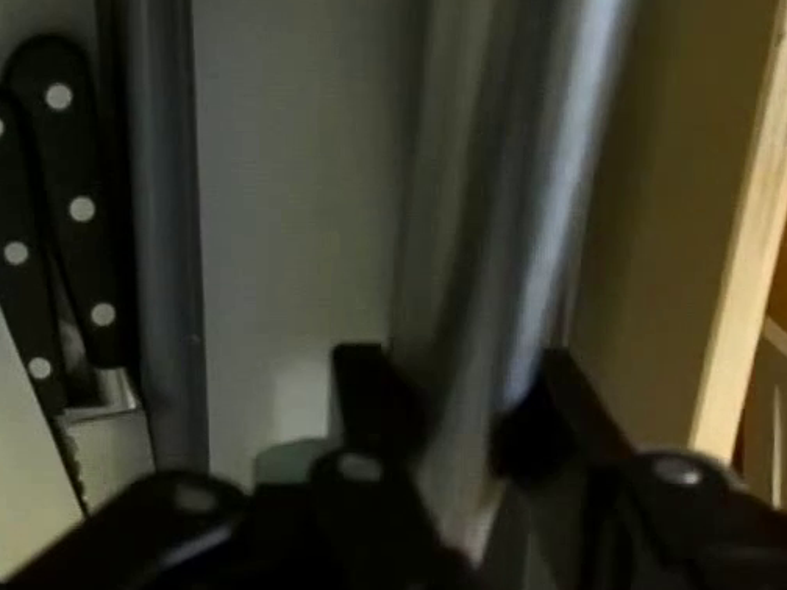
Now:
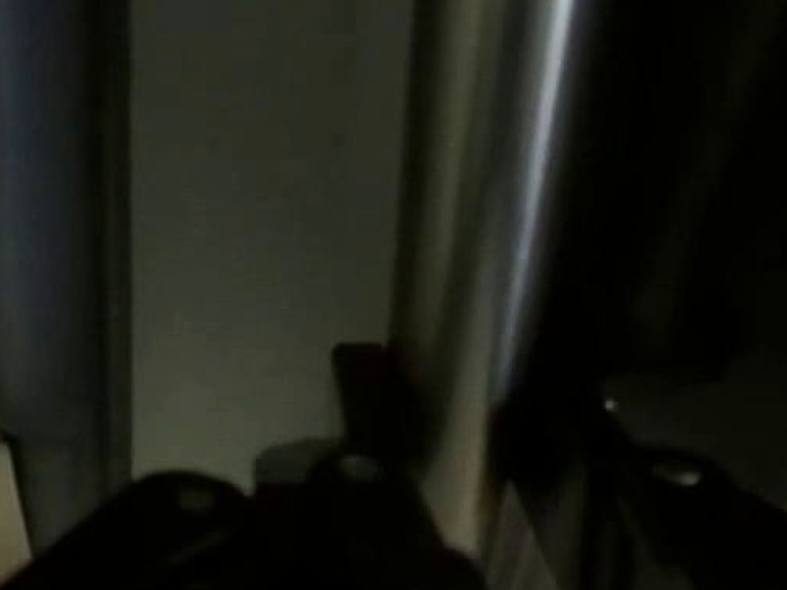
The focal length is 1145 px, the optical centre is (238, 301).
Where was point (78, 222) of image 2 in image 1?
[182, 279]
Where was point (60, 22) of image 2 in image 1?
[174, 185]
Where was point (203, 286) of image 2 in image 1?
[241, 323]
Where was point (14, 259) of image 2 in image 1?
[154, 298]
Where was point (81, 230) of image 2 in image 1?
[183, 284]
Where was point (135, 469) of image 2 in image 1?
[209, 439]
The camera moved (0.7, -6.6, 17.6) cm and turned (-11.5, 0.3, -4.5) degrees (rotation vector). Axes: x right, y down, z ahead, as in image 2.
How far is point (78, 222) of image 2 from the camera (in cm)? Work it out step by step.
In image 1: (182, 279)
Lens distortion: small
Without the rotation = (182, 279) rotated by (11.5, -0.3, 4.5) degrees = (186, 41)
Disparity in y = 41 - 222 = -181 px
Pixels from centre = 41 - 301 = -260 px
Depth = (focal length × move down - pixels from centre × move ahead) / disparity = (1145 × (-6.6) - (-260) × 17.6) / (-181) = (-7557 - (-4576)) / (-181) = -2981 / (-181) = 16.5 cm
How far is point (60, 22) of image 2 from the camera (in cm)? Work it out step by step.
In image 1: (174, 185)
Lens distortion: small
Without the rotation = (174, 185) rotated by (11.5, -0.3, 4.5) degrees = (184, -60)
Disparity in x = 184 - 60 = 124 px
Pixels from centre = 184 - 238 = -54 px
Depth = (focal length × move right - pixels from centre × move ahead) / disparity = (1145 × 0.7 - (-54) × 17.6) / 124 = (801.5 - (-950.4)) / 124 = 1751.9 / 124 = 14.1 cm
